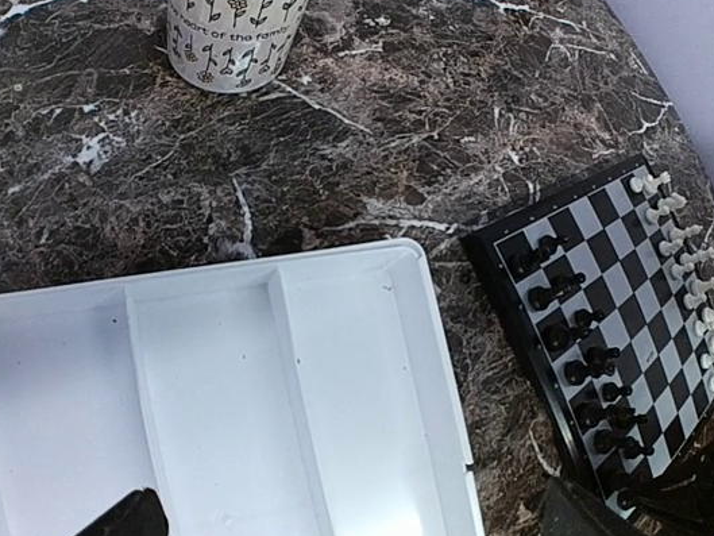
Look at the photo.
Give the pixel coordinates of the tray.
(45, 351)
